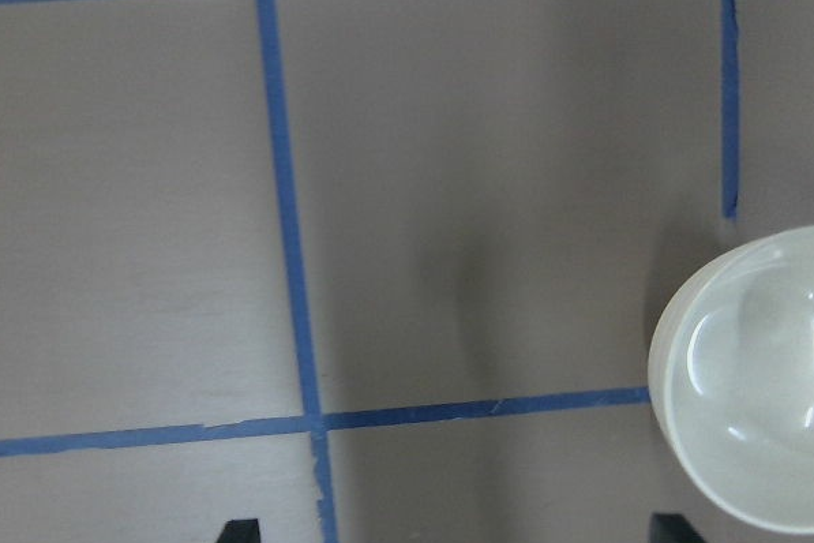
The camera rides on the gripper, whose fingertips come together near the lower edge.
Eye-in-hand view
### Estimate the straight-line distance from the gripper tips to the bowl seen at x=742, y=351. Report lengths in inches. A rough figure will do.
11

